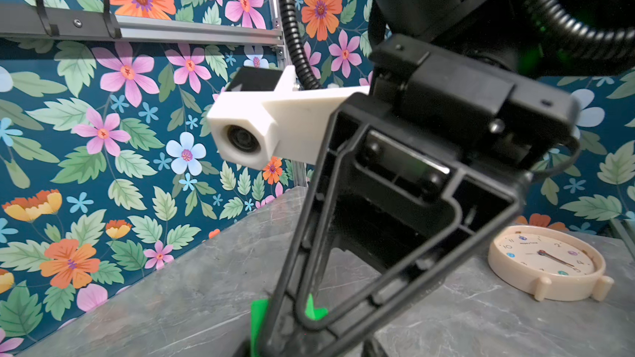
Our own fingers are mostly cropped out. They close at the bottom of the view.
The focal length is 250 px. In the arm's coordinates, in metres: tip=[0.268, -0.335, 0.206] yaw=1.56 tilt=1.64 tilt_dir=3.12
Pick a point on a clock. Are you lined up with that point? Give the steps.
Clock: at (547, 261)
Going straight down, the gripper lands at: (313, 350)
Gap right in the image ≈ 0.326 m
Gap up in the image ≈ 0.237 m
Image right, in the arm's axes = (cos(yaw), sin(yaw)) = (cos(1.56), sin(1.56)) = (0.011, 1.000)
Image up, in the arm's axes = (-sin(yaw), cos(yaw)) = (-1.000, 0.011)
Move = gap right × image right + gap up × image up = 0.326 × (0.011, 1.000) + 0.237 × (-1.000, 0.011) = (-0.233, 0.329) m
New position = tip + move = (0.268, -0.335) + (-0.233, 0.329) = (0.035, -0.006) m
Distance to move = √((-0.233)² + 0.329²) = 0.403 m
Lined up (within 0.02 m)? 0.403 ≥ 0.02, so no
